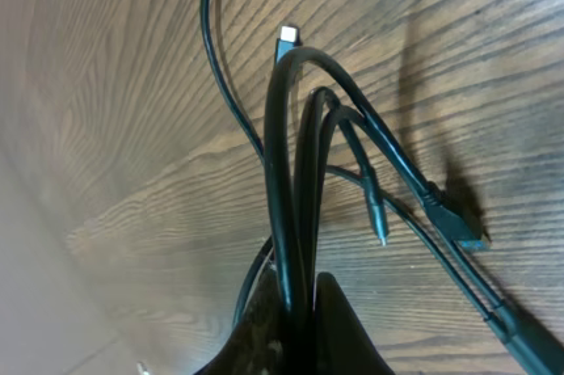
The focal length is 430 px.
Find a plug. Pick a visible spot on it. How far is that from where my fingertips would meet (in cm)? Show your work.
Where the fingertips would meet: at (310, 293), depth ≈ 9.5 cm
Plug: at (455, 222), depth ≈ 19.1 cm
Forward = object depth - fingertip depth = 19.1 - 9.5 = 9.6 cm
Right of the fingertips ≈ 6.5 cm
Down from the fingertips ≈ 0.4 cm
Total distance = √(forward² + right² + down²) = √(9.6² + 6.5² + 0.4²) = 11.6 cm
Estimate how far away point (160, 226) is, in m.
0.453
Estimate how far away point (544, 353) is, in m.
0.193
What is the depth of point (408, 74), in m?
0.183
